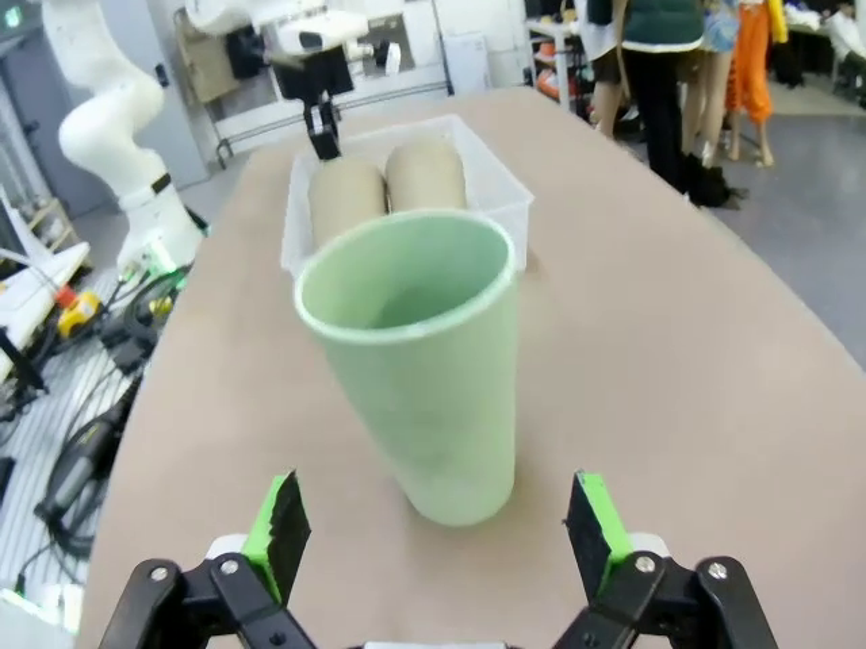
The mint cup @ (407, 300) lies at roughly 23.2cm from the camera.
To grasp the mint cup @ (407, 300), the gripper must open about 7.1cm.
